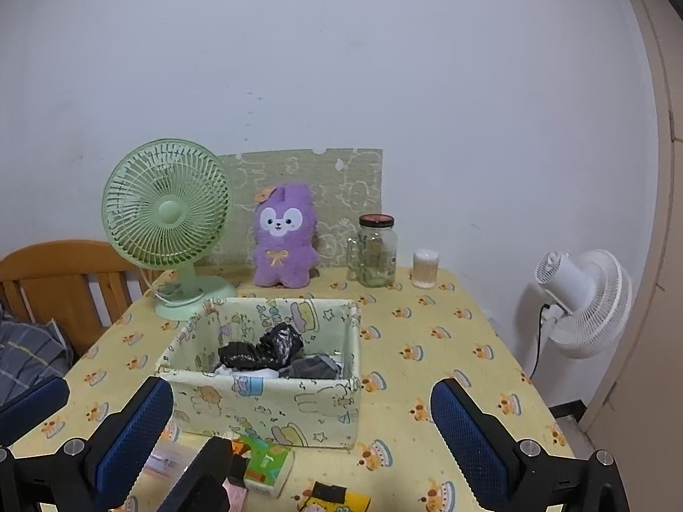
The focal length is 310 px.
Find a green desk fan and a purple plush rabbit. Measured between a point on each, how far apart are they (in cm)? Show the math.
Green desk fan: at (166, 205), depth ≈ 41.9 cm
Purple plush rabbit: at (285, 256), depth ≈ 62.4 cm
Gap in the image plane ≈ 17.5 cm
Depth gap = 62.4 − 41.9 = 20.5 cm
Straight-line distance = √(gap in the image plane² + depth gap²) = √(17.5² + 20.5²) = 27.0 cm
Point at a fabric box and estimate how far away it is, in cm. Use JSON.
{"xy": [288, 411], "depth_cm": 26.9}
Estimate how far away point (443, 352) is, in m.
0.421
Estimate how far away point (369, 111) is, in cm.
58.5
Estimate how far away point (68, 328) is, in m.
0.873
